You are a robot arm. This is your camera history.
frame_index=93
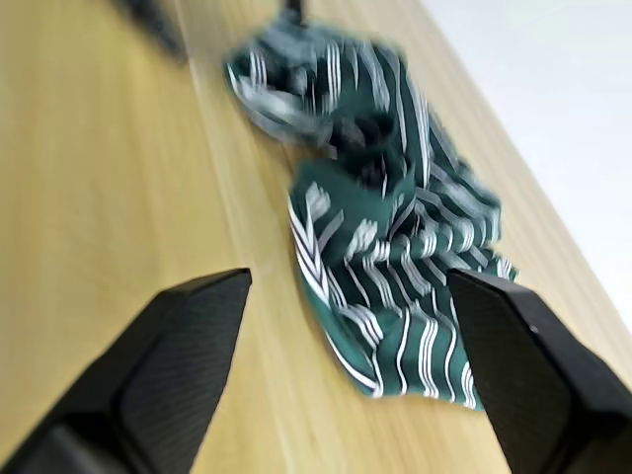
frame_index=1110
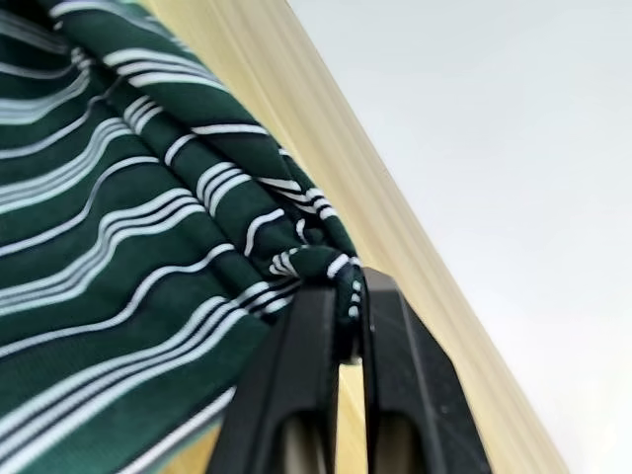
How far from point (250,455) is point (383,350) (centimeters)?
Roughly 3.0 cm
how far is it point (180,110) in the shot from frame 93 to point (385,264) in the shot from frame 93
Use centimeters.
Roughly 17.9 cm
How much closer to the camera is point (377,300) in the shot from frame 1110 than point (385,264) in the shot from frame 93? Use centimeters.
14.4 cm
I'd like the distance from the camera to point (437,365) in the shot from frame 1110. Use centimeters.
Roughly 6.0 cm
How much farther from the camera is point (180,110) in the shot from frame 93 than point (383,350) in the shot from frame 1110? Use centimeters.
14.7 cm
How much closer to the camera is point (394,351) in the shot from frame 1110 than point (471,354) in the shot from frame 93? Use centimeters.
2.1 cm
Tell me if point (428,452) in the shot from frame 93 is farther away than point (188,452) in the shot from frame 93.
Yes
